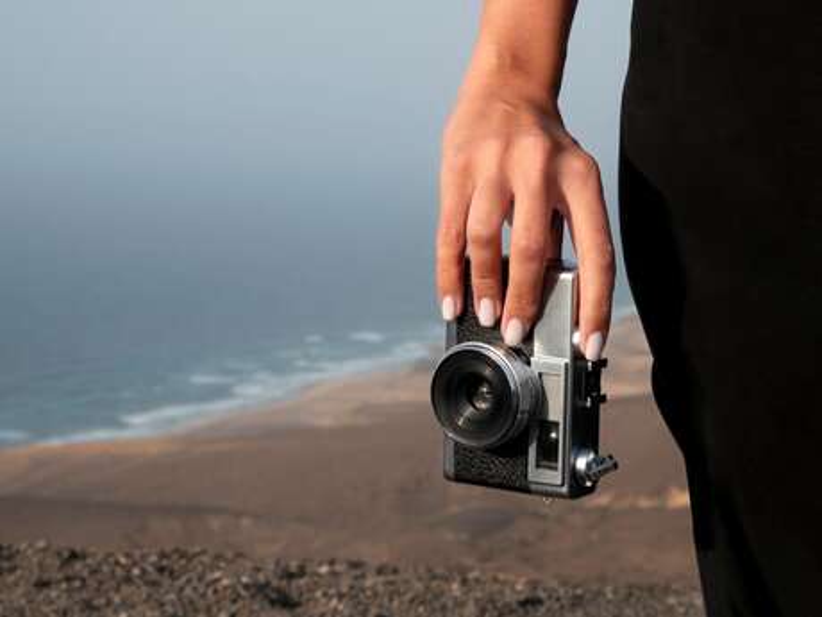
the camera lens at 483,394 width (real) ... 0.052 m
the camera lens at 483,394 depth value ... 1.029 m
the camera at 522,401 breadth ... 0.115 m
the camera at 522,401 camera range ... 1.022 m
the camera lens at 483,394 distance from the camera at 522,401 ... 0.020 m
